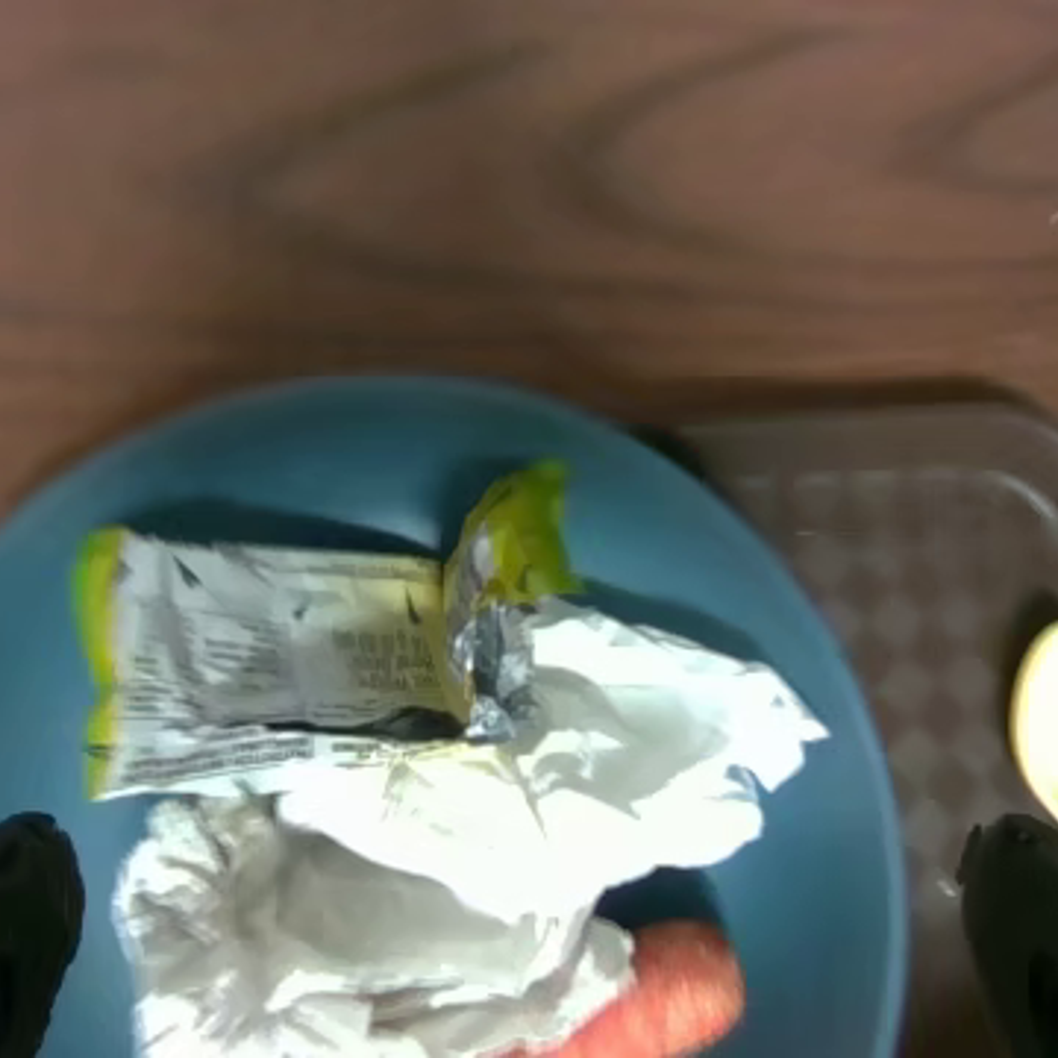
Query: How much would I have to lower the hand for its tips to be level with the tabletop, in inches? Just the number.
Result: 5.3
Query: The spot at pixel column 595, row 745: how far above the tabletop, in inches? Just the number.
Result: 1.4
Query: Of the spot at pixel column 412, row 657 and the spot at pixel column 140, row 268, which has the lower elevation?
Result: spot at pixel column 140, row 268
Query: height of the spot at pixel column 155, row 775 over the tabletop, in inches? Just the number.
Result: 2.1
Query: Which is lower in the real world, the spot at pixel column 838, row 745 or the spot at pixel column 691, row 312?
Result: spot at pixel column 691, row 312
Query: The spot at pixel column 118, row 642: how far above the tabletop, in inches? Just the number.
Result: 1.9
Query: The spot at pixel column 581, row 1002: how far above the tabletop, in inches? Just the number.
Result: 1.2
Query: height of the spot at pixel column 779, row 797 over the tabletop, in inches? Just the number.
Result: 1.3
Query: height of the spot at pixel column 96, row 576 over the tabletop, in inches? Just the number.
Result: 1.8
